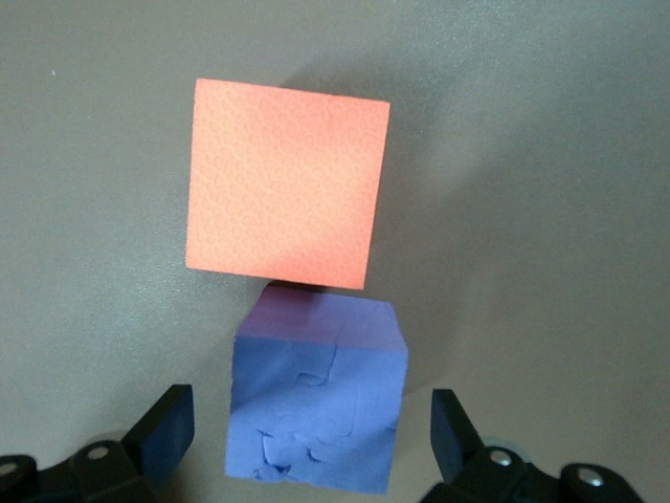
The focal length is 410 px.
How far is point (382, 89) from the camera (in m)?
0.179
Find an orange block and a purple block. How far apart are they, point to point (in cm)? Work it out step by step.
Orange block: pixel (284, 194), depth ≈ 12.9 cm
Purple block: pixel (314, 403), depth ≈ 14.5 cm
Gap in the image plane ≈ 7.3 cm
Depth gap = 14.5 - 12.9 = 1.6 cm
Straight-line distance = sqrt(gap in the image plane^2 + depth gap^2) = sqrt(7.3^2 + 1.6^2) = 7.5 cm
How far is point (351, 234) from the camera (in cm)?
13.1
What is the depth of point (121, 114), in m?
0.184
